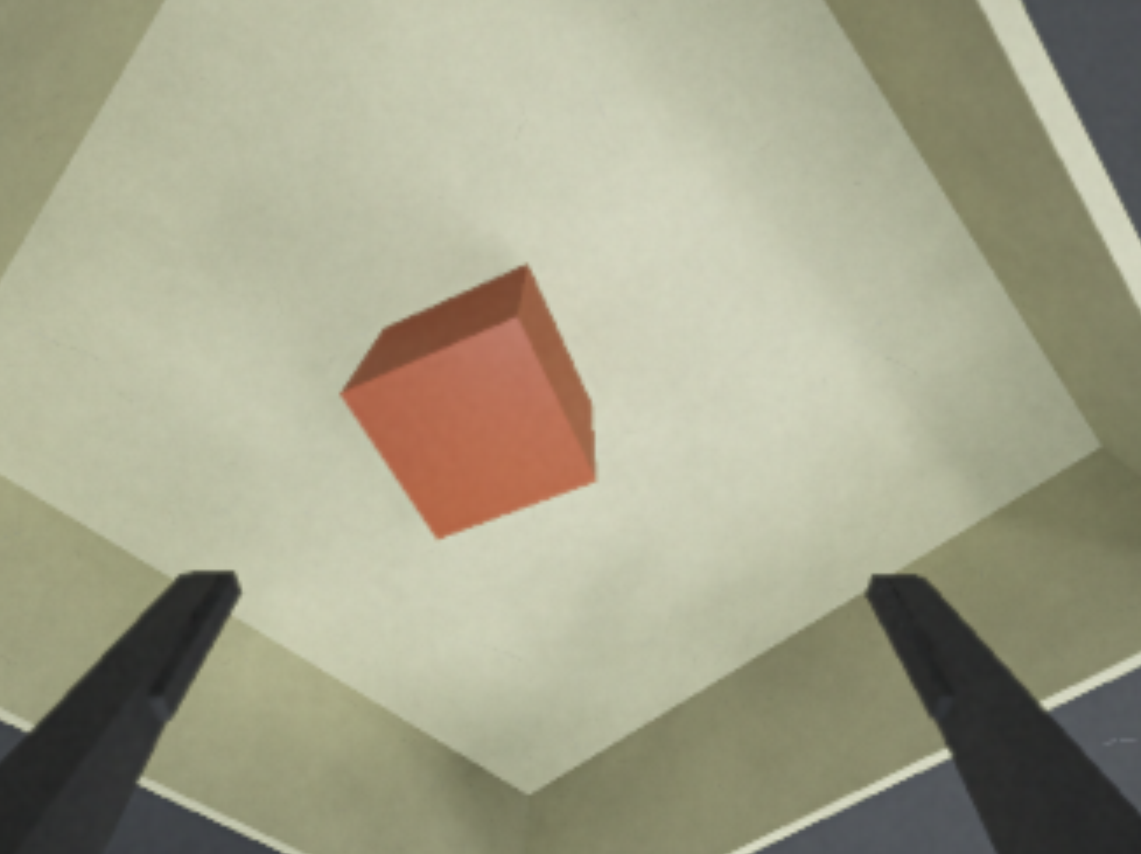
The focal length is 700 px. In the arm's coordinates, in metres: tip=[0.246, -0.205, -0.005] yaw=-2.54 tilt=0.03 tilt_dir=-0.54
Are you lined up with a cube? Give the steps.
Cube: at (477, 404)
Spot straight below the gripper: (560, 448)
Error right in the picture ≈ -0.016 m
Error up in the picture ≈ 0.010 m
Picture right, in the arm's axes = (cos(yaw), sin(yaw)) = (cos(-2.54), sin(-2.54)) = (-0.824, -0.566)
Picture up, in the arm's axes = (-sin(yaw), cos(yaw)) = (0.566, -0.824)
Move = error right * picture right + error up * picture up = -0.016 * (-0.824, -0.566) + 0.010 * (0.566, -0.824) = (0.019, 0.001) m
Target = tip + move = (0.246, -0.205) + (0.019, 0.001) = (0.265, -0.204) m
Length of the move = sqrt(0.019^2 + 0.001^2) = 0.019 m
Lined up (within 0.02 m)? 0.019 < 0.02, so yes
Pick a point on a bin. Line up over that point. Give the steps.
Bin: at (400, 131)
Spot straight below the gripper: (560, 448)
Error right in the picture ≈ -0.035 m
Error up in the picture ≈ 0.055 m
Picture right, in the arm's axes = (cos(yaw), sin(yaw)) = (cos(-2.54), sin(-2.54)) = (-0.824, -0.566)
Picture up, in the arm's axes = (-sin(yaw), cos(yaw)) = (0.566, -0.824)
Move = error right * picture right + error up * picture up = -0.035 * (-0.824, -0.566) + 0.055 * (0.566, -0.824) = (0.060, -0.026) m
Target = tip + move = (0.246, -0.205) + (0.060, -0.026) = (0.306, -0.231) m
Length of the move = sqrt(0.060^2 + (-0.026)^2) = 0.065 m
Lined up to begin with (within 0.02 m)? 0.065 >= 0.02, so no
